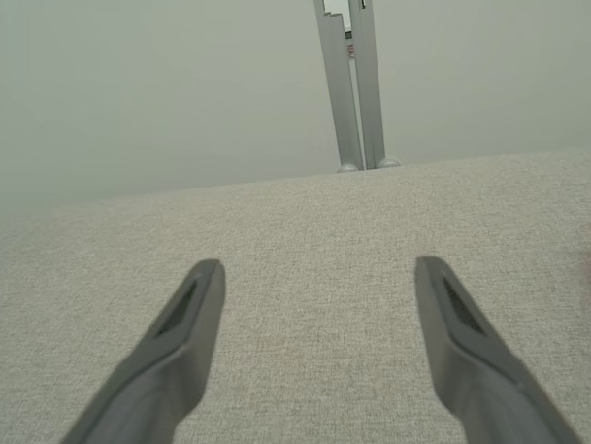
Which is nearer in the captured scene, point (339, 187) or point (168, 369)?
point (168, 369)

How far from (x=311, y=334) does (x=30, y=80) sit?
2.355 feet

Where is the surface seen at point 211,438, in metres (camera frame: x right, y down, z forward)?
(-0.041, 0.106, 0.230)

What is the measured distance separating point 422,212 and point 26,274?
330 millimetres

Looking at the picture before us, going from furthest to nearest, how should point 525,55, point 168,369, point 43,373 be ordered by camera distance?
point 525,55, point 43,373, point 168,369

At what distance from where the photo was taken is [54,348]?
31.0 centimetres

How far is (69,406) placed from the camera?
26.5 centimetres

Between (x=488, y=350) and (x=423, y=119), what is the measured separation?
0.688 meters

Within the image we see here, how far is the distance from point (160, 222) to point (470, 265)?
274mm

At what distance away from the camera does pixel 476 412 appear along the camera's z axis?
7.4 centimetres

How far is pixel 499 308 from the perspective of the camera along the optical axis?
10.37 inches

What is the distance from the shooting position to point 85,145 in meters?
0.816

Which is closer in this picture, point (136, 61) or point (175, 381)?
point (175, 381)

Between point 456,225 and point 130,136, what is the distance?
0.616m

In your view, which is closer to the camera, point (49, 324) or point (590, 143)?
point (49, 324)

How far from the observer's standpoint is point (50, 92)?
771 millimetres

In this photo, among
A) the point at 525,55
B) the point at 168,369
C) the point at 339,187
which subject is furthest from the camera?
the point at 525,55

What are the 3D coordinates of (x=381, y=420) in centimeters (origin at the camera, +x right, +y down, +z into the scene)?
(4.0, 9.3, 22.0)

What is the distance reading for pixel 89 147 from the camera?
817 millimetres

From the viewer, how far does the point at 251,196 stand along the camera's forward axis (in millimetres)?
454

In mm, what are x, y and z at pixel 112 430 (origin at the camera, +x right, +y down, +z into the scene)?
(-26, 30, 66)

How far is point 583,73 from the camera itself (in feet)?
2.134

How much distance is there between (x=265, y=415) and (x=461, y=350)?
6.97 inches
